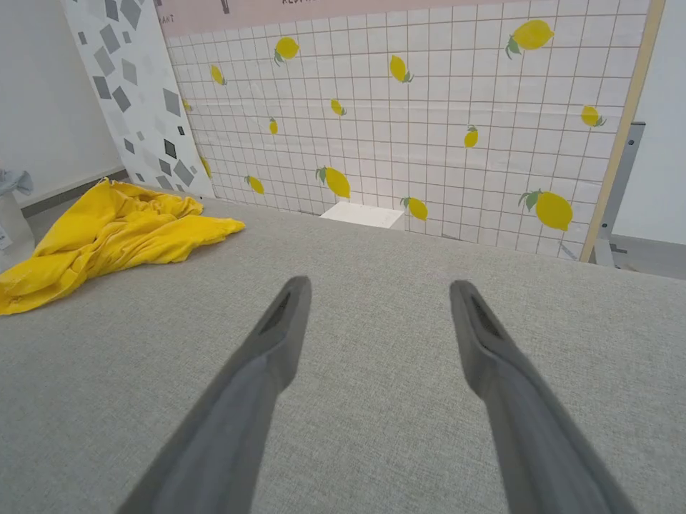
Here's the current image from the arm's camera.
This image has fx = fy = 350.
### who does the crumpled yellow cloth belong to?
i can't tell who owns it from the photo.

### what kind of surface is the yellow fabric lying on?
it's lying on a flat grey surface with a speckled, fabric-like texture.

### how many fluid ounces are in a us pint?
there are 16 us fluid ounces in a us pint.

### Estimate the distance from the camera to pixel <143, 81>. Measure in metres. Answer in a sentence.
Measured from the camera, pixel <143, 81> is 1.237 m away.

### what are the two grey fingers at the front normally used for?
they're gripper fingers, used for grasping and picking things up.

### 0.7 m — is the T-shirt at <108, 240> closer than that to the camera?
Yes

### Is pixel <186, 265> set back farther from the camera than pixel <43, 364>?
Yes

### Pixel <364, 185> and pixel <189, 94>: how much farther off is the second one? Measure in metres. Answer in a sentence.
The depth of pixel <189, 94> minus the depth of pixel <364, 185> comes out to 0.162 m.

